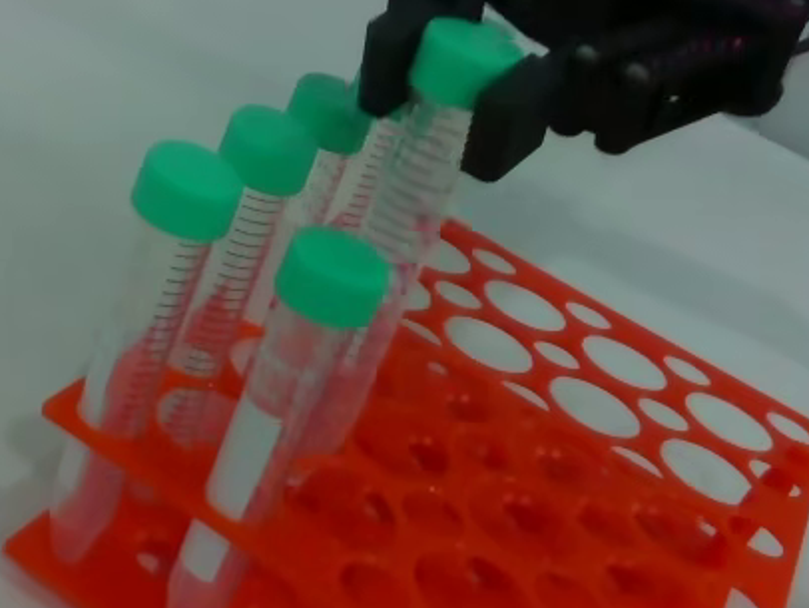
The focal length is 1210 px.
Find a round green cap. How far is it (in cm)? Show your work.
Location: (269, 146)
Opposite edges: (226, 134), (310, 167)
Apparent size = sqrt((310 - 226)^2 + (167 - 134)^2) = 90 px
Real size ≈ 1.9 cm
Depth = focal length * real size / apparent size = 1210 * 1.9 / 90 = 25.5 cm
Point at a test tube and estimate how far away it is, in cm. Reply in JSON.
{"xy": [184, 196], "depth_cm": 22.9}
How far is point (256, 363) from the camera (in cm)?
24.2
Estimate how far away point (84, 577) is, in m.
0.295
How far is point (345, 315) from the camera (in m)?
0.225
